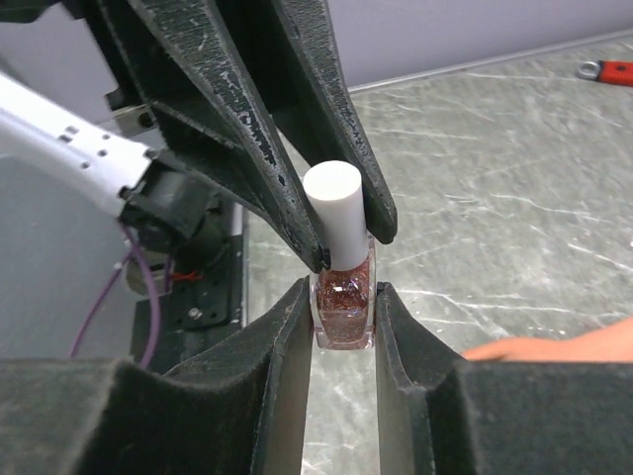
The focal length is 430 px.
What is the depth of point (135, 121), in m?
0.151
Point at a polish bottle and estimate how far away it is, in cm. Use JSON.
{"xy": [343, 286], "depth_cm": 12.8}
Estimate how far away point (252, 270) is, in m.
0.512
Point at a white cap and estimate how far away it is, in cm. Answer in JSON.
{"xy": [331, 182], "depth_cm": 11.2}
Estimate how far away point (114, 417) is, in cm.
3.4
